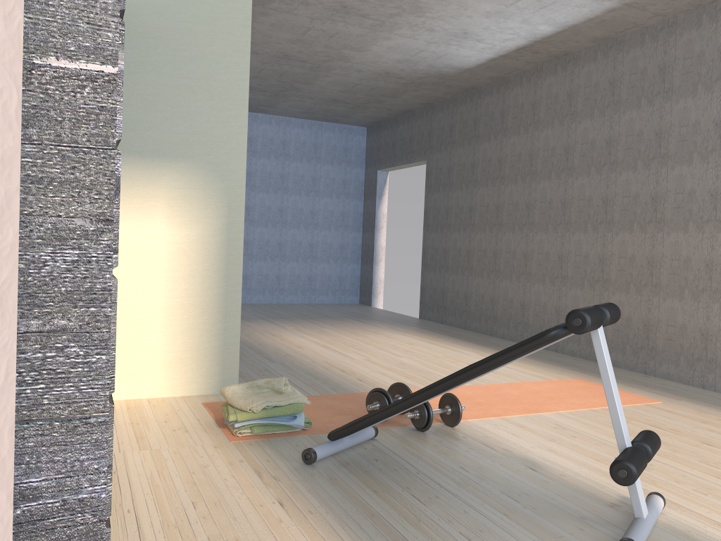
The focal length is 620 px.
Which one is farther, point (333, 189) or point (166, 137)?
point (333, 189)

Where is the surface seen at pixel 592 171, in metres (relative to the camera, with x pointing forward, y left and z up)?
(5.48, -2.04, 0.87)

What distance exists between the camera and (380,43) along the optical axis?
569cm

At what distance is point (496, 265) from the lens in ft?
21.9

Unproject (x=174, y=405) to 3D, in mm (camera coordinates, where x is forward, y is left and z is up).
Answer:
(3425, 1022, -740)

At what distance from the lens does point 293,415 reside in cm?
298

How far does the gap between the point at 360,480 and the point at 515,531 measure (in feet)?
2.11

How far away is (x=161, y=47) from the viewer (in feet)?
11.4

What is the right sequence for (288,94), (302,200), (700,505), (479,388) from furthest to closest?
(302,200), (288,94), (479,388), (700,505)

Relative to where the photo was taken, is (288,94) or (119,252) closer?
(119,252)

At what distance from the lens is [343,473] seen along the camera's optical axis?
2.52 metres

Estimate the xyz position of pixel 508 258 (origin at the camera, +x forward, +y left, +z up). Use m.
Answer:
(6.51, -1.55, 0.13)

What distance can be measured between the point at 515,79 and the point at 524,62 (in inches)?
16.1

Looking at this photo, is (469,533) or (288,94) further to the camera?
(288,94)

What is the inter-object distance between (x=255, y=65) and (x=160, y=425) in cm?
457

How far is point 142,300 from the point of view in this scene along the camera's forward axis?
3.51 meters

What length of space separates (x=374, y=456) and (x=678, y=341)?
9.92 ft

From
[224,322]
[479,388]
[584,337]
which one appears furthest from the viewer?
[584,337]

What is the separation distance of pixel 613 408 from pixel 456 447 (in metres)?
0.97

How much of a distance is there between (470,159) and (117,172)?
6.83 meters

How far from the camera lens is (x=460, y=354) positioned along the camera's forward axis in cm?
549

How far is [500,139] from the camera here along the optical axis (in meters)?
6.68

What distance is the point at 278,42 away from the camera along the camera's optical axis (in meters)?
5.80
